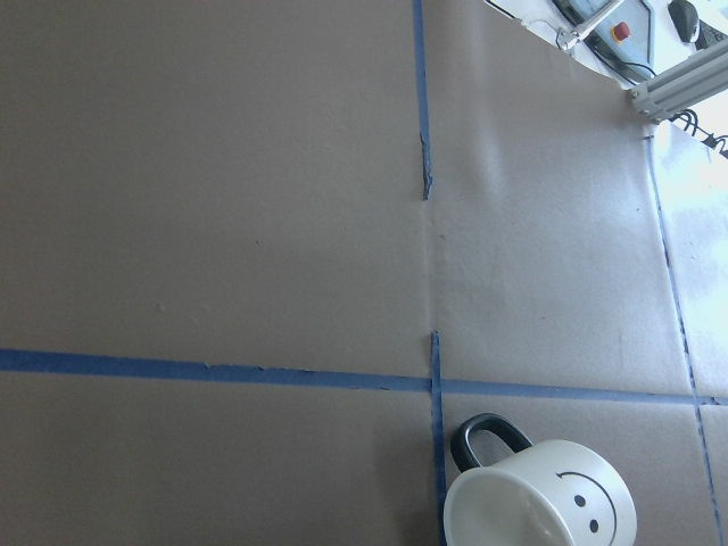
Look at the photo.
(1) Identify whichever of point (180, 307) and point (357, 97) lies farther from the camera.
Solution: point (357, 97)
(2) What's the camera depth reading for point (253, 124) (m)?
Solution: 0.346
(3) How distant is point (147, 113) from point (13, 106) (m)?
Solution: 0.066
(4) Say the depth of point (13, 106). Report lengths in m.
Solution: 0.265
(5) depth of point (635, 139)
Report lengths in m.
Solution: 0.675
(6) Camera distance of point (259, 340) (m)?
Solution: 0.310
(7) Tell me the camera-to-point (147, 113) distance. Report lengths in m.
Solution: 0.306
